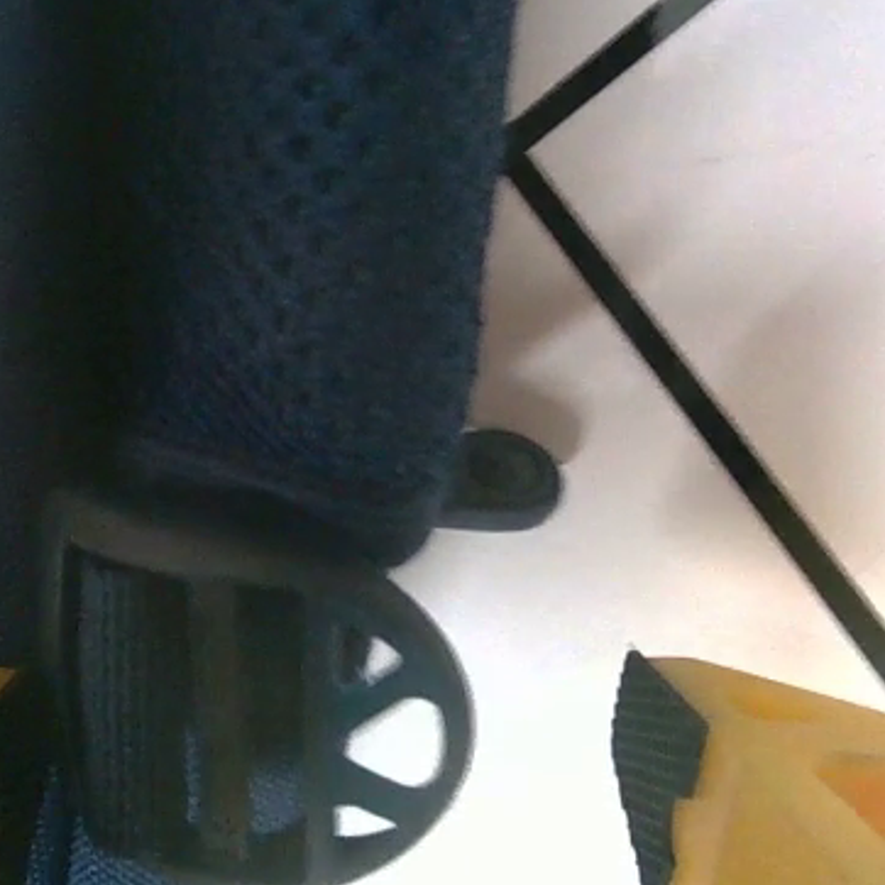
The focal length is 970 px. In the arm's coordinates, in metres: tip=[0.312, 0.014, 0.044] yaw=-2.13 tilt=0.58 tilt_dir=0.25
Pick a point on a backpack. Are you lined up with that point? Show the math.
Backpack: at (218, 223)
Where the gripper would land: (328, 713)
Offset right in the picture ≈ -0.009 m
Offset up in the picture ≈ 0.047 m
Picture right, in the arm's axes = (cos(yaw), sin(yaw)) = (cos(-2.13), sin(-2.13)) = (-0.531, -0.848)
Picture up, in the arm's axes = (-sin(yaw), cos(yaw)) = (0.848, -0.531)
Move = offset right · picture right + offset up · picture up = -0.009 · (-0.531, -0.848) + 0.047 · (0.848, -0.531) = (0.045, -0.017) m
Goal = tip + move = (0.312, 0.014) + (0.045, -0.017) = (0.357, -0.003) m
Distance to move = √(0.045² + (-0.017)²) = 0.048 m
Lined up (within 0.02 m)? 0.048 ≥ 0.02, so no
